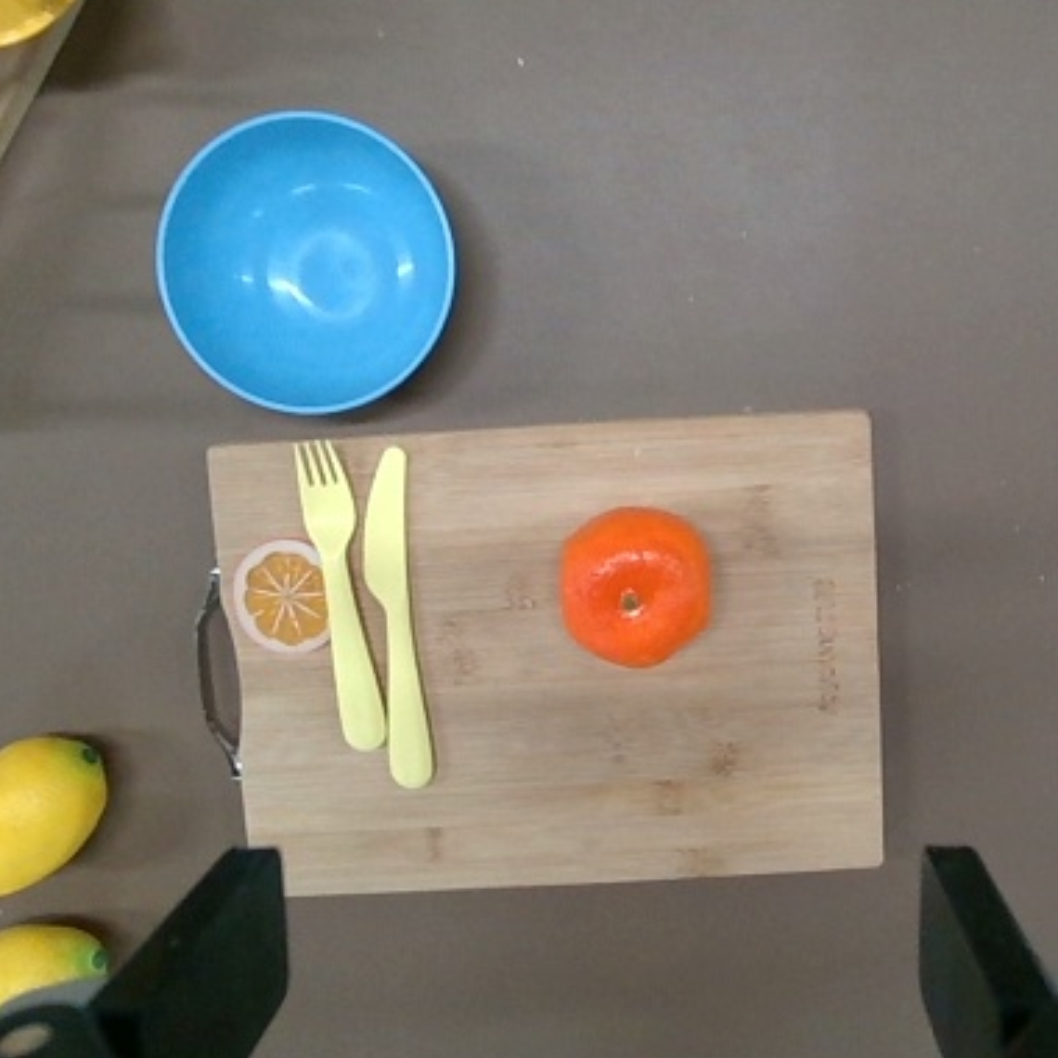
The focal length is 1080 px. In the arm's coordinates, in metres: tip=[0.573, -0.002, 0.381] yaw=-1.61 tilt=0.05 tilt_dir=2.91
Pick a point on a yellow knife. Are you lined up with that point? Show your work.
Yellow knife: at (382, 527)
Going straight down, the gripper lands at: (662, 482)
Error right in the picture ≈ -0.139 m
Error up in the picture ≈ -0.020 m
Picture right, in the arm's axes = (cos(yaw), sin(yaw)) = (cos(-1.61), sin(-1.61)) = (-0.039, -0.999)
Picture up, in the arm's axes = (-sin(yaw), cos(yaw)) = (0.999, -0.039)
Move = error right × picture right + error up × picture up = -0.139 × (-0.039, -0.999) + (-0.020) × (0.999, -0.039) = (-0.015, 0.140) m
Target = tip + move = (0.573, -0.002) + (-0.015, 0.140) = (0.558, 0.138) m
Length of the move = √((-0.015)² + 0.140²) = 0.141 m
Lined up (within 0.02 m)? 0.141 ≥ 0.02, so no
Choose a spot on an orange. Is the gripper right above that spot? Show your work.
Orange: at (638, 561)
Going straight down, the gripper lands at: (662, 482)
Error right in the picture ≈ -0.010 m
Error up in the picture ≈ -0.026 m
Picture right, in the arm's axes = (cos(yaw), sin(yaw)) = (cos(-1.61), sin(-1.61)) = (-0.039, -0.999)
Picture up, in the arm's axes = (-sin(yaw), cos(yaw)) = (0.999, -0.039)
Move = error right × picture right + error up × picture up = -0.010 × (-0.039, -0.999) + (-0.026) × (0.999, -0.039) = (-0.026, 0.011) m
Target = tip + move = (0.573, -0.002) + (-0.026, 0.011) = (0.547, 0.009) m
Length of the move = √((-0.026)² + 0.011²) = 0.028 m
Lined up (within 0.02 m)? 0.028 ≥ 0.02, so no
